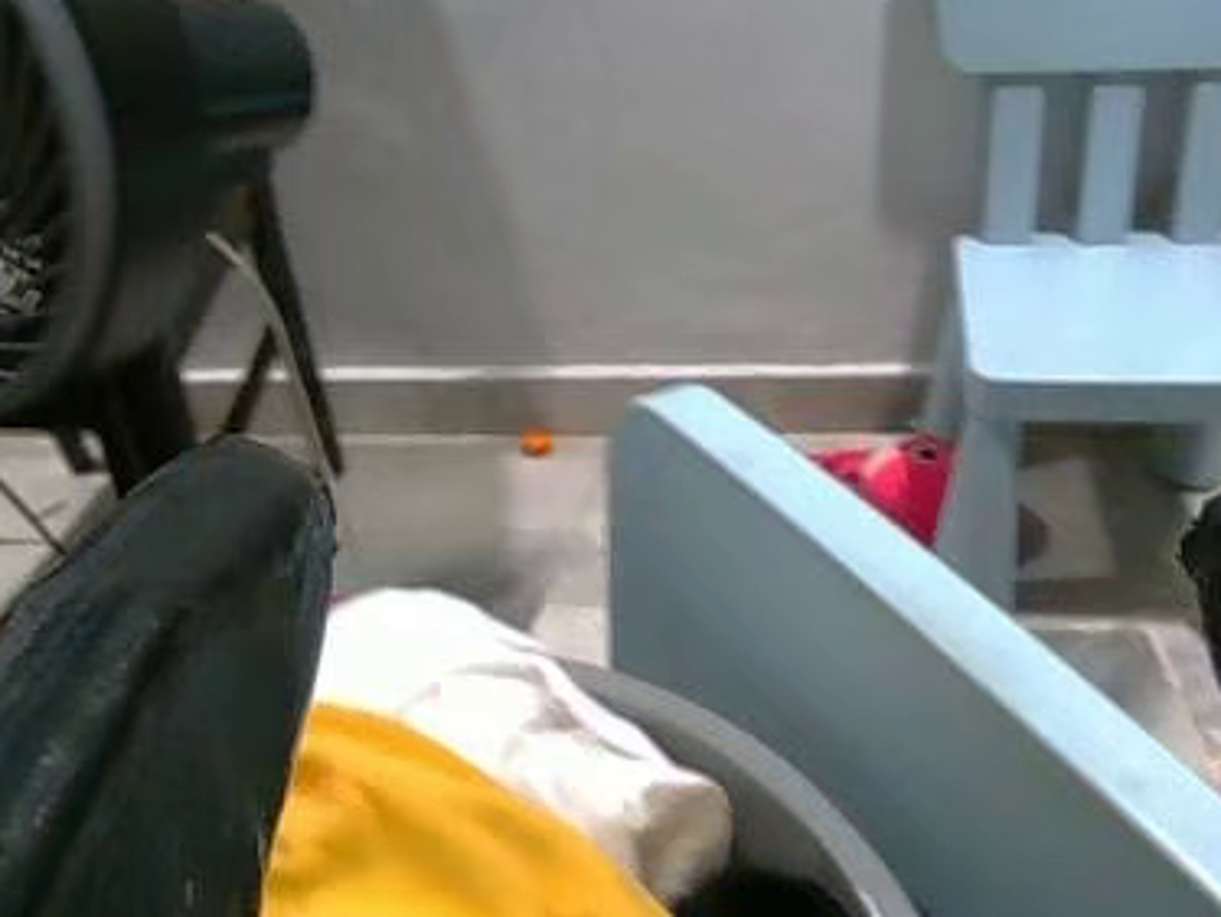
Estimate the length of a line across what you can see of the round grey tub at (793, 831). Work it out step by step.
Physical span ~ 3.1 cm
Edge pixels: (755, 867), (826, 800)
Span in pixels = sqrt((826 - 755)**2 + (867 - 800)**2) = 98 px
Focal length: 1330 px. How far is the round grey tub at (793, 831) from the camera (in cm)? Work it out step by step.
Depth = focal length * physical span / span in pixels = 1330 * 3.1 / 98 = 42.1 cm
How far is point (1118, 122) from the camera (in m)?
1.254
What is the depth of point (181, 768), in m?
0.071
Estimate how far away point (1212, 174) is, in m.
1.270
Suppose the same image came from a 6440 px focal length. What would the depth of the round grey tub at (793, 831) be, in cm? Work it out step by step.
Depth = focal length * physical span / span in pixels = 6440 * 3.1 / 98 = 203.7 cm
